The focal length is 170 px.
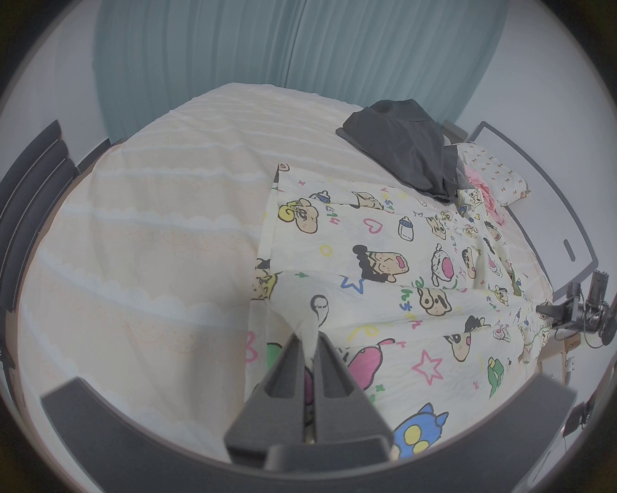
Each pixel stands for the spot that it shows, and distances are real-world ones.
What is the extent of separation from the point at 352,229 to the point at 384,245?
1.54 inches

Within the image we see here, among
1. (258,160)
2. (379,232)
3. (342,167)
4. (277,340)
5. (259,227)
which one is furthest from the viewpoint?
(342,167)

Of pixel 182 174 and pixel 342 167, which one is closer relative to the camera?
pixel 182 174

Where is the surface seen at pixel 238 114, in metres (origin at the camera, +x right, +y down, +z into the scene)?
(-0.166, -0.316, 0.316)

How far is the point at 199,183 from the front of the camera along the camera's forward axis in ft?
0.524

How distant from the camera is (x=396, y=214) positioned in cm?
19.8

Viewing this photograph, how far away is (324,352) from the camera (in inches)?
2.66

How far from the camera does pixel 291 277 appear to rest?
10.9 centimetres

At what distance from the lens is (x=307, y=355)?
0.231 feet

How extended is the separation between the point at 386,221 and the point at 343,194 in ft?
0.201

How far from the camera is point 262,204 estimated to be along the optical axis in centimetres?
16.0

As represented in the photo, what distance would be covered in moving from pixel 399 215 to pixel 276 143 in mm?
223

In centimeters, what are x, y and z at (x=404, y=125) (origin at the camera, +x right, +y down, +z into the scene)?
(19.5, -24.6, 26.1)

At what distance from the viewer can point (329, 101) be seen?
687 mm

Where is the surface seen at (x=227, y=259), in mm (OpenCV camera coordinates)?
(-62, 10, 120)

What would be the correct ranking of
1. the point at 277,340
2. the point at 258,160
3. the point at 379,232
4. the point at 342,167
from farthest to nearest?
the point at 342,167 > the point at 258,160 > the point at 379,232 > the point at 277,340

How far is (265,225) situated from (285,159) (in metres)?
0.132

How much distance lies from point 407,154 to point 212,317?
37.1 cm

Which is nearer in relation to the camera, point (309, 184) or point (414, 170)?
point (309, 184)

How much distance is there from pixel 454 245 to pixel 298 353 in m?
0.266

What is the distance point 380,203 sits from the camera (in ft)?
0.662

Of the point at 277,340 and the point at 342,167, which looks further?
the point at 342,167

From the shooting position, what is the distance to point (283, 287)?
0.344 feet
